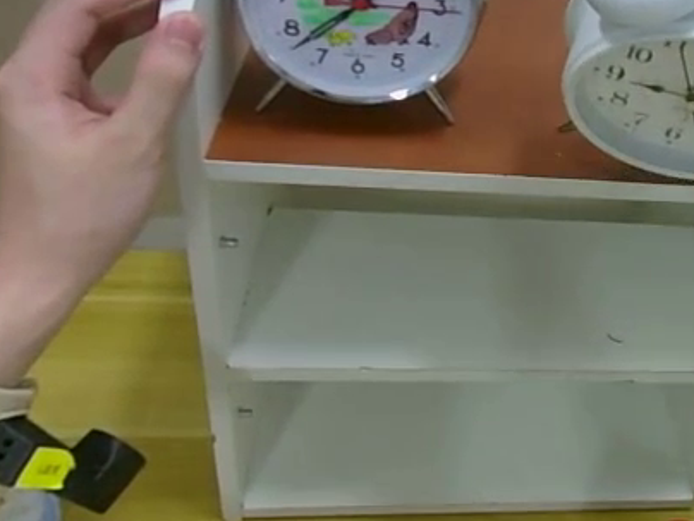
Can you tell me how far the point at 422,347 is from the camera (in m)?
0.476

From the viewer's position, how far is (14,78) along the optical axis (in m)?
0.311

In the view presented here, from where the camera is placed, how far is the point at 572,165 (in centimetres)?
36.8

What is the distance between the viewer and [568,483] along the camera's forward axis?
1.897 ft

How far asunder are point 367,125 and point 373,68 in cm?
3.2

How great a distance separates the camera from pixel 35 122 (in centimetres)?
31.1

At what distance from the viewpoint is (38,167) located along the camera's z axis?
1.031 ft

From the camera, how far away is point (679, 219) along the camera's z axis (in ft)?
1.807

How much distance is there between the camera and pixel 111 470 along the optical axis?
362mm

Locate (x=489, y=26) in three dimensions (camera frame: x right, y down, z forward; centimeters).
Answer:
(7.7, -14.5, 44.5)

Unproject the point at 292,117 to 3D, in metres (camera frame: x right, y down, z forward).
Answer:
(-0.024, -0.071, 0.379)

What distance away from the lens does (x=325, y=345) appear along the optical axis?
478 mm

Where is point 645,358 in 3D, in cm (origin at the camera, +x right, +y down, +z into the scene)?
(17.1, 6.6, 47.1)
